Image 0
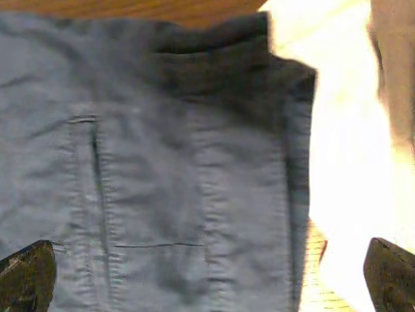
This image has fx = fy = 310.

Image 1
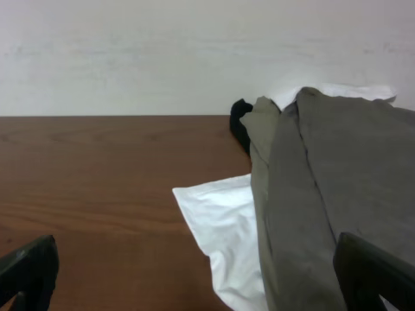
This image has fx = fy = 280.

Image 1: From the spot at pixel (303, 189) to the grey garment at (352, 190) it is 0.05 m.
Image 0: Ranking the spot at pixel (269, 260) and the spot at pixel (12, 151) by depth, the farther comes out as the spot at pixel (12, 151).
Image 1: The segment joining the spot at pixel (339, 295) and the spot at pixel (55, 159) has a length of 0.45 m.
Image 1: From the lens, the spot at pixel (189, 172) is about 0.43 m away.
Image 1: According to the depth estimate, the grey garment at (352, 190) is 0.33 m from the camera.
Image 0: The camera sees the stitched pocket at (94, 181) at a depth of 0.20 m.
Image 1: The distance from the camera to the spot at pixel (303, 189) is 0.33 m.
